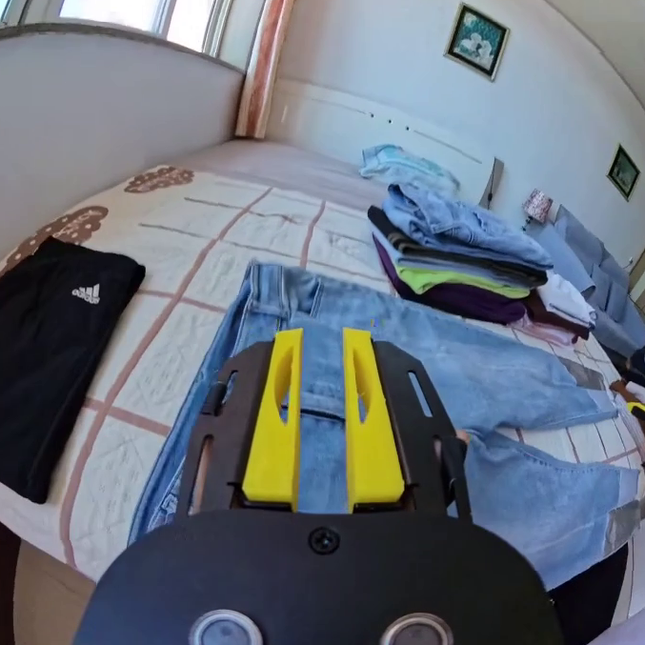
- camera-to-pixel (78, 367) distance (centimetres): 23.5
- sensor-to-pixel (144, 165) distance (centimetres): 85.5
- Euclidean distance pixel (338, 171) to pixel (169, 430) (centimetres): 172.9
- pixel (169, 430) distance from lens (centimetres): 24.1
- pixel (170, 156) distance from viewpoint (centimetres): 101.9
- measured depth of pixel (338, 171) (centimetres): 156.5
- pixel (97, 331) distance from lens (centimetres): 27.9
